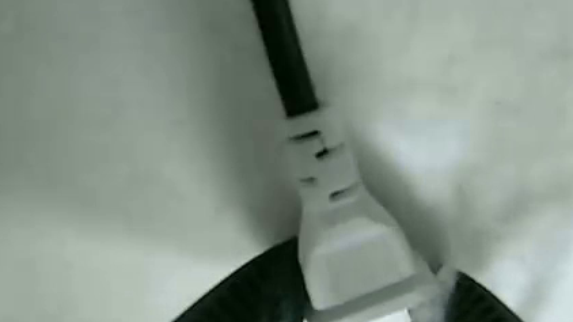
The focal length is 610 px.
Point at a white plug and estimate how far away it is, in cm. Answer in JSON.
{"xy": [363, 269], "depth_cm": 11.5}
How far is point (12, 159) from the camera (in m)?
0.111
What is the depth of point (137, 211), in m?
0.117
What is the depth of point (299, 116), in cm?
10.9
